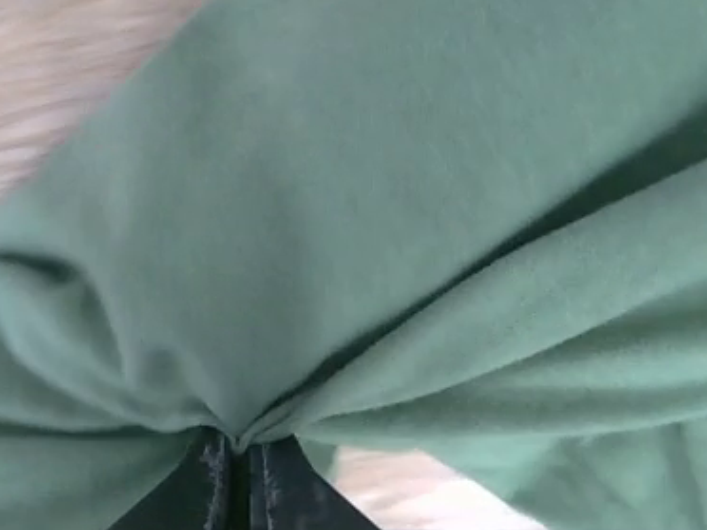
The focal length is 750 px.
Pixel (377, 54) is how far from the camera, in m? about 0.134 m
I need the actual distance from pixel (196, 251) to pixel (191, 468), not the on-screen one. Answer in m. about 0.051 m
the depth at pixel (73, 280), in m? about 0.147 m
